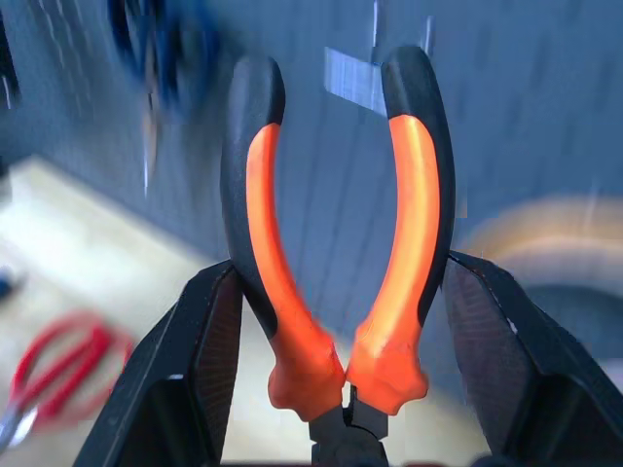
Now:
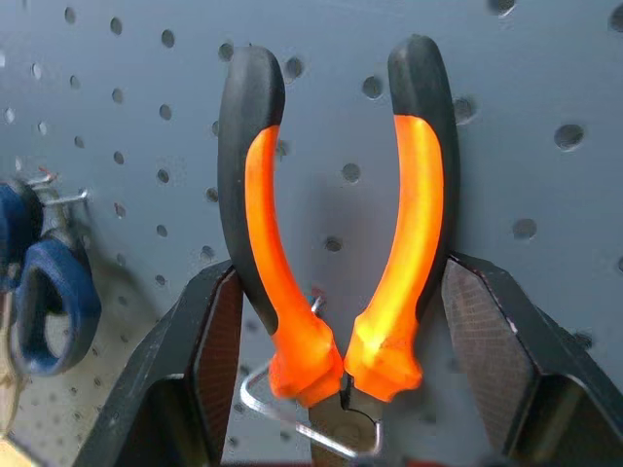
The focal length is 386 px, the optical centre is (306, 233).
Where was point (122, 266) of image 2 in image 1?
[218, 22]
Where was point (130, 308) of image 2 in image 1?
[226, 61]
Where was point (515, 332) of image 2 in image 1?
on the gripper
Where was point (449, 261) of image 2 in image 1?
on the gripper
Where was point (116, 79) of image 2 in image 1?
out of view
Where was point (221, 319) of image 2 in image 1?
on the gripper
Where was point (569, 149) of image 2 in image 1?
out of view
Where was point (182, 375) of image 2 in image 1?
on the gripper
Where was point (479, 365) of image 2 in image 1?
on the gripper
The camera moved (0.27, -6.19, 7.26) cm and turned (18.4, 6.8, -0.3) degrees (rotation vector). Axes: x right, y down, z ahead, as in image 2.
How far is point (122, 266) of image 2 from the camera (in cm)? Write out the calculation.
Same point in image 1: (218, 22)
Lens distortion: small
Without the rotation = (218, 22) rotated by (-18.4, -6.8, 0.3) degrees = (181, 159)
Shift in y = 159 - 266 = -107 px
Pixels from centre = 159 - 233 = -74 px
Depth = (focal length * move down - pixels from centre * move ahead) / shift = (386 * (-6.19) - (-74) * 7.26) / (-107) = (-2389.34 - (-537.24)) / (-107) = -1852.1 / (-107) = 17.3 cm
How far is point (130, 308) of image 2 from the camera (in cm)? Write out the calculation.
Same point in image 1: (226, 61)
Lens distortion: small
Without the rotation = (226, 61) rotated by (-18.4, -6.8, 0.3) degrees = (186, 192)
Shift in y = 192 - 308 = -116 px
Pixels from centre = 192 - 233 = -41 px
Depth = (focal length * move down - pixels from centre * move ahead) / shift = (386 * (-6.19) - (-41) * 7.26) / (-116) = (-2389.34 - (-297.66)) / (-116) = -2091.68 / (-116) = 18.0 cm
